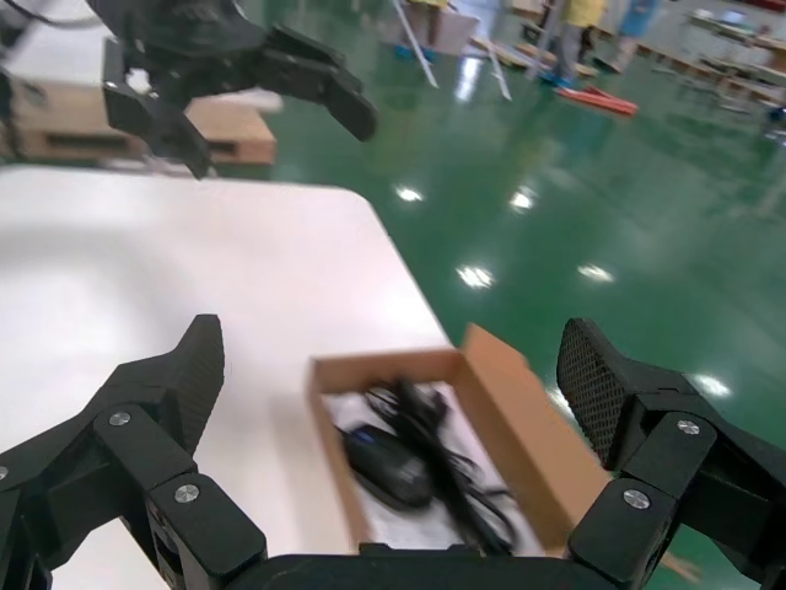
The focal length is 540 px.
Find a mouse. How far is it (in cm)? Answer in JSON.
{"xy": [386, 464], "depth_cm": 48.3}
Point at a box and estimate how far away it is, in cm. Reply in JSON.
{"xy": [518, 406], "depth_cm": 54.0}
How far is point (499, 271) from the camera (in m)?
2.279
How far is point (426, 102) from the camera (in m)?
3.787
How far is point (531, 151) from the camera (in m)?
3.384
